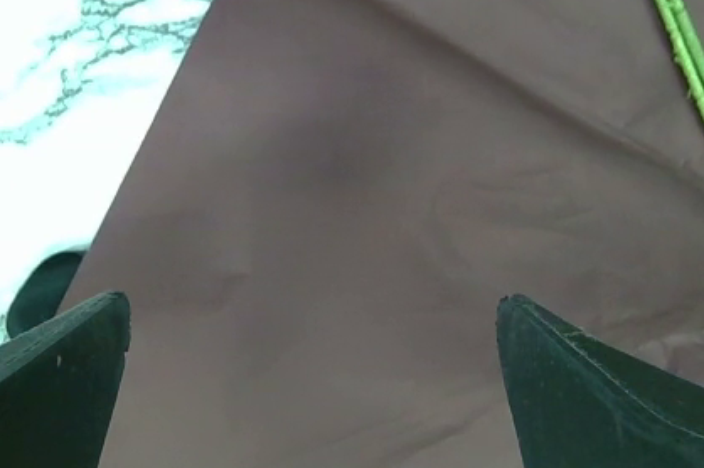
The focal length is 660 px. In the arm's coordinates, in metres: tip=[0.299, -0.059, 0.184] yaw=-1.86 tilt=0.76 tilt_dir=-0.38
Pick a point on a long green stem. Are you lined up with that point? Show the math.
Long green stem: at (691, 58)
Where the gripper would land, going straight down: (294, 224)
Error right in the image ~ 0.193 m
Error up in the image ~ 0.079 m
Image right, in the arm's axes = (cos(yaw), sin(yaw)) = (cos(-1.86), sin(-1.86)) = (-0.285, -0.958)
Image up, in the arm's axes = (-sin(yaw), cos(yaw)) = (0.958, -0.285)
Move = error right * image right + error up * image up = 0.193 * (-0.285, -0.958) + 0.079 * (0.958, -0.285) = (0.021, -0.207) m
Goal = tip + move = (0.299, -0.059) + (0.021, -0.207) = (0.320, -0.266) m
Length of the move = sqrt(0.021**2 + (-0.207)**2) = 0.208 m
Lined up (within 0.02 m)? 0.208 >= 0.02, so no
